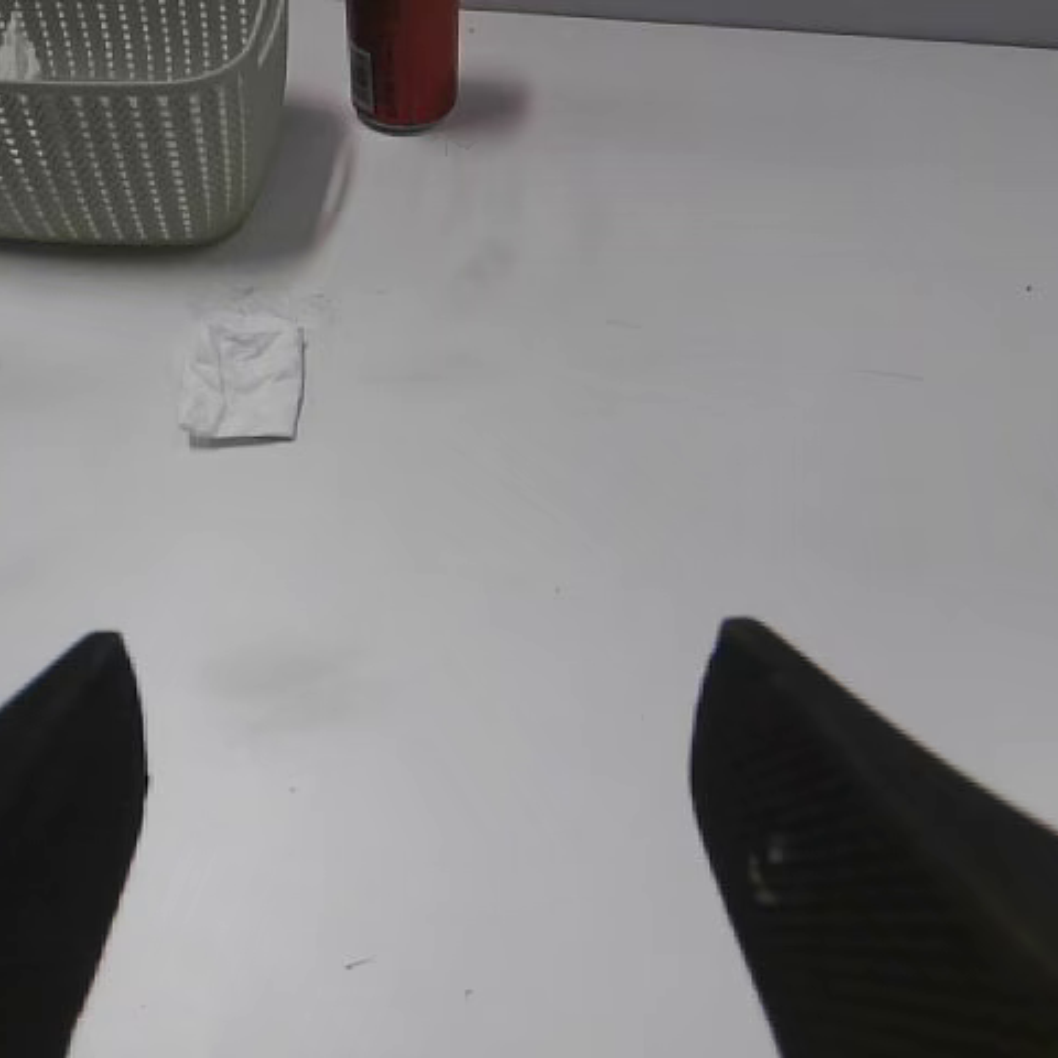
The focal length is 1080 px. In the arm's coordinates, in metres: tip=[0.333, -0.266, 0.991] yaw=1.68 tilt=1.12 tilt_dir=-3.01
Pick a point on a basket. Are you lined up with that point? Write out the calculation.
Basket: pixel (36, 155)
Going straight down, the gripper lands: below the image
Offset right in the image ≈ -0.159 m
Offset up in the image ≈ 0.336 m
Image right, in the arm's axes = (cos(yaw), sin(yaw)) = (cos(1.68), sin(1.68)) = (-0.109, 0.994)
Image up, in the arm's axes = (-sin(yaw), cos(yaw)) = (-0.994, -0.109)
Move = offset right × image right + offset up × image up = -0.159 × (-0.109, 0.994) + 0.336 × (-0.994, -0.109) = (-0.317, -0.195) m
Goal = tip + move = (0.333, -0.266) + (-0.317, -0.195) = (0.016, -0.461) m
Distance to move = √((-0.317)² + (-0.195)²) = 0.372 m
Lined up (within 0.02 m)? 0.372 ≥ 0.02, so no
